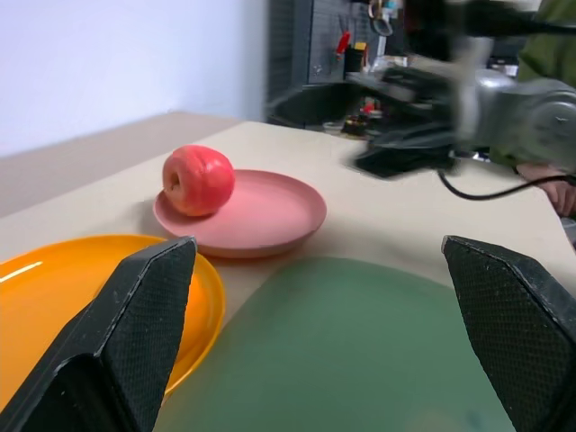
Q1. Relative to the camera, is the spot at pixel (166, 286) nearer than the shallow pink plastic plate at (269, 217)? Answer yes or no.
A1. yes

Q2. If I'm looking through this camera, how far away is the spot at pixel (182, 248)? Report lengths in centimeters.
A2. about 9.2 cm

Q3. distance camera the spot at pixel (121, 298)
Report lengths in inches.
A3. about 2.6 in

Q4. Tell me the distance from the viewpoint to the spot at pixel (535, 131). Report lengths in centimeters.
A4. about 24.8 cm

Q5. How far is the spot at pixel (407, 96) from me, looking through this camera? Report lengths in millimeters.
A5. about 225 mm

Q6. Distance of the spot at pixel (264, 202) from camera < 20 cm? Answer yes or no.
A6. no

